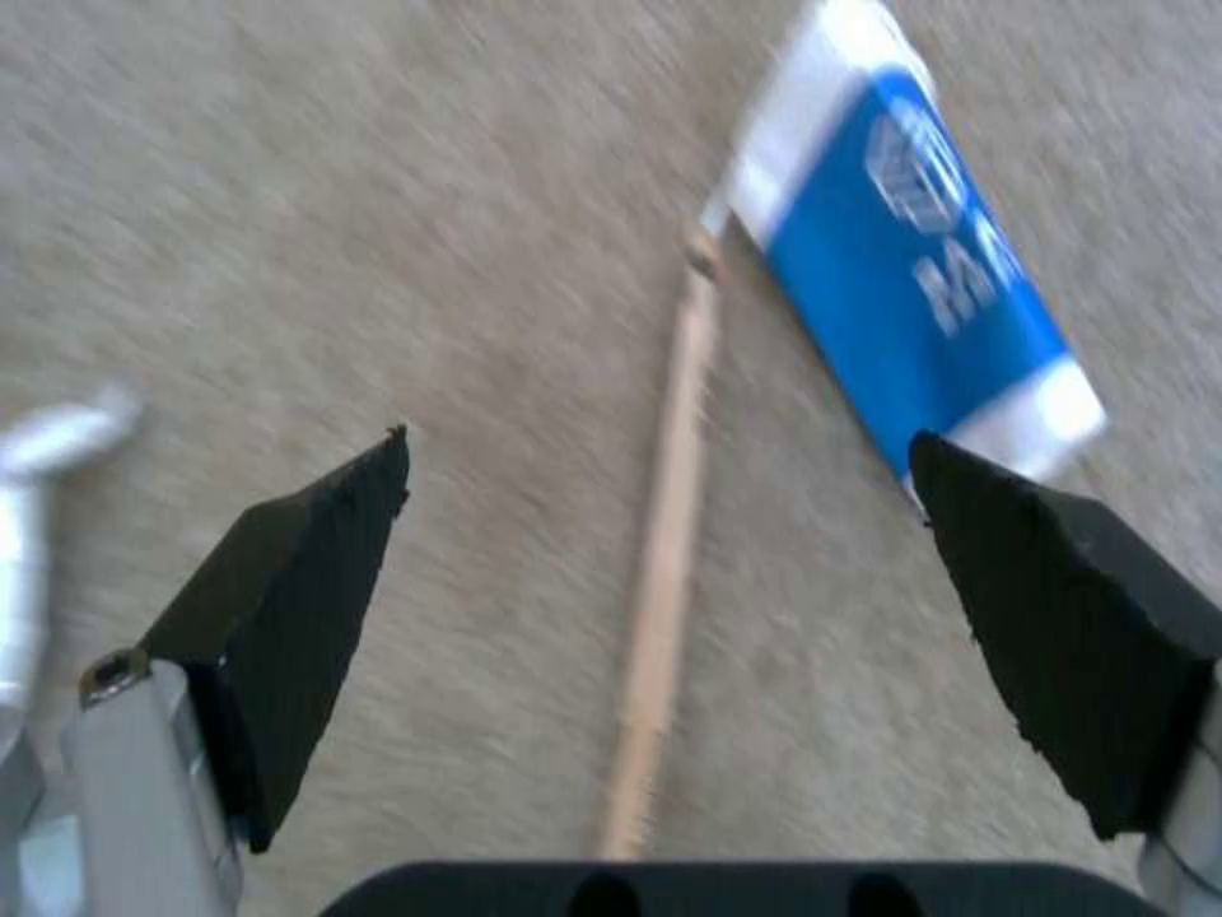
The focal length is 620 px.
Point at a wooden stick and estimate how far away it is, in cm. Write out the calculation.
Pixel: (663, 581)
Endpoints: (645, 544), (693, 551)
Size in pixels = √((693 − 645)² + (551 − 544)²) = 49 px
Real size ≈ 1.7 cm
Depth = focal length × real size / size in pixels = 620 × 1.7 / 49 = 21.5 cm
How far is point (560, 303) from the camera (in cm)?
23.6
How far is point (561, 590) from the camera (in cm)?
21.1
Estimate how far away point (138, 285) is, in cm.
22.8
